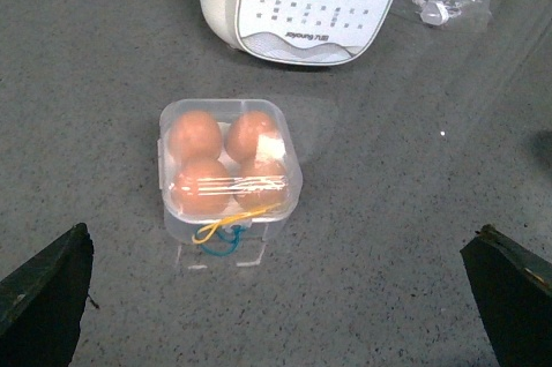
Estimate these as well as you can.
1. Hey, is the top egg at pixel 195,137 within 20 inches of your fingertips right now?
yep
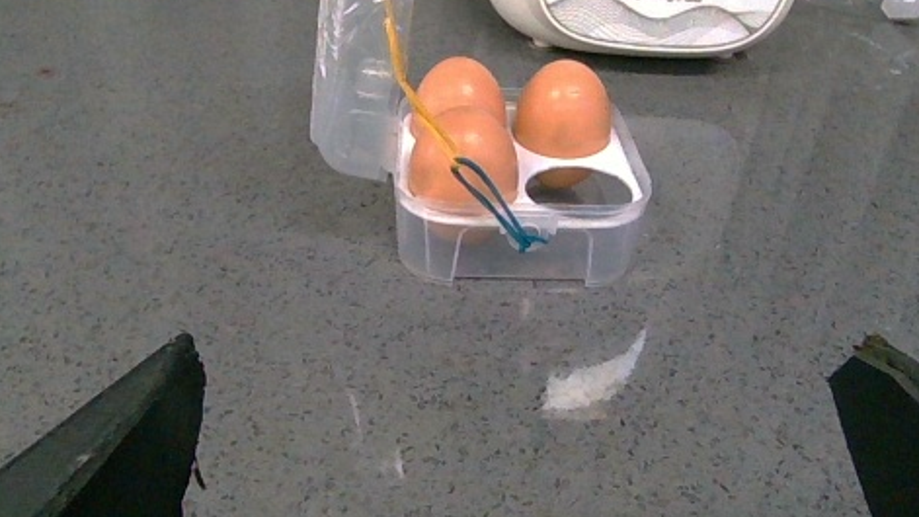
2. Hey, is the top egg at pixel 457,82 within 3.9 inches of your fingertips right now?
nope
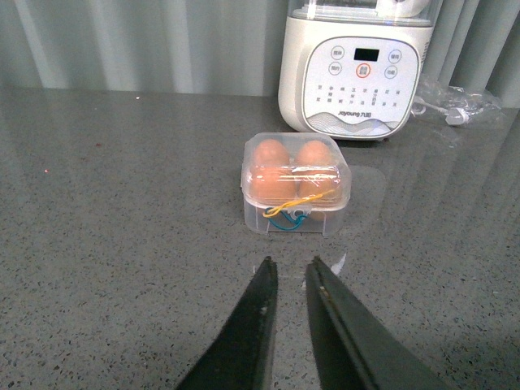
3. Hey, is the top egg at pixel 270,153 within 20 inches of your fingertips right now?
yep
